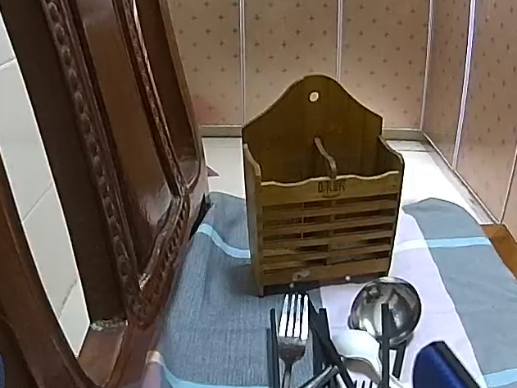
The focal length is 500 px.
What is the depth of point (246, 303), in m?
0.44
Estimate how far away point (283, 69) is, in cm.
186.2
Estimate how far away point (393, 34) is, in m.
1.74
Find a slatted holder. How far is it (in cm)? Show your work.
Position in the image: (321, 222)
Edge pixels: (314, 74), (334, 284)
Size in the image = sqrt((334 - 314)^2 + (284 - 74)^2) = 211 px
Physical size ≈ 19.4 cm
Depth = focal length * physical size / size in the image = 500 * 19.4 / 211 = 46.0 cm
